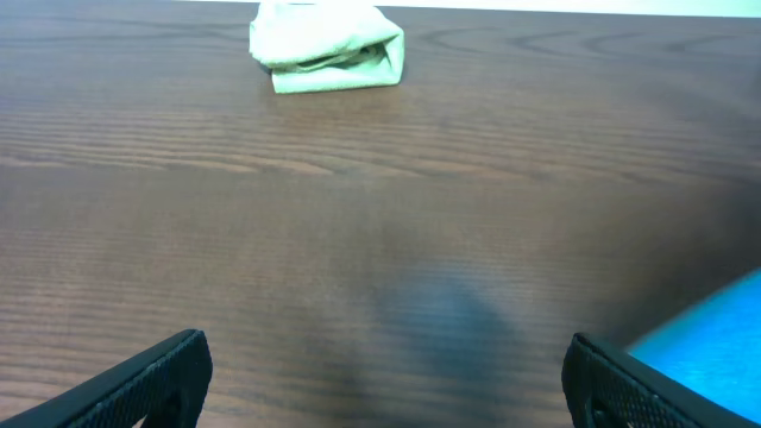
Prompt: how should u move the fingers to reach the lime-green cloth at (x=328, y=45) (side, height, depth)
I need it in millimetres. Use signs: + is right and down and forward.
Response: -51, -56, 322

